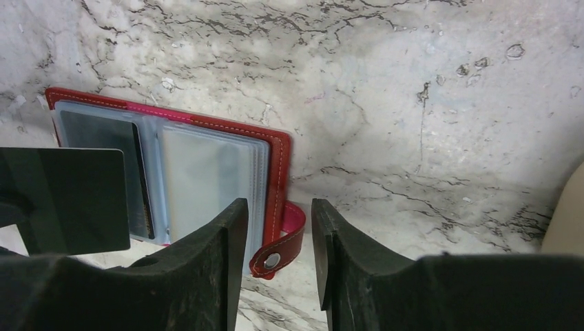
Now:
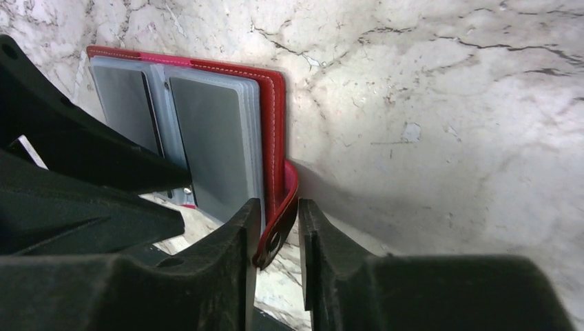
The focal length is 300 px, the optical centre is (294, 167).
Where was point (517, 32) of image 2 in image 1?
[412, 190]
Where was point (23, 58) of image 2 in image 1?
moved
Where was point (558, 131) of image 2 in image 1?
[425, 241]
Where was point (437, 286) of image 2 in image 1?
on the gripper
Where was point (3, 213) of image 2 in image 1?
out of view
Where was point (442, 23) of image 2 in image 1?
[374, 175]
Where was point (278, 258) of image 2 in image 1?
hidden
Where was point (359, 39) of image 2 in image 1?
[321, 169]
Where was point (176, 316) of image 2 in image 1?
on the gripper
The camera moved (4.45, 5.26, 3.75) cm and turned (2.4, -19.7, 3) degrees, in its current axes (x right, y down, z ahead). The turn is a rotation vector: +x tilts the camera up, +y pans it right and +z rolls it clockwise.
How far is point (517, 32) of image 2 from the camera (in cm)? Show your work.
In image 1: (412, 190)
Lens distortion: small
Corrected for the turn = (412, 190) rotated by (-2.4, 19.7, -3) degrees = (559, 199)
Disparity in y = 199 - 32 = 167 px
Pixels from centre = 199 - 167 = 32 px
Depth = (focal length * move down - pixels from centre * move ahead) / disparity = (300 * 5.26 - 32 * 3.75) / 167 = (1578 - 120) / 167 = 1458 / 167 = 8.7 cm
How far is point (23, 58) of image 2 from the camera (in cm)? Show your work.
In image 1: it moved, so can't triangulate
Depth by eye ~ 15.4 cm
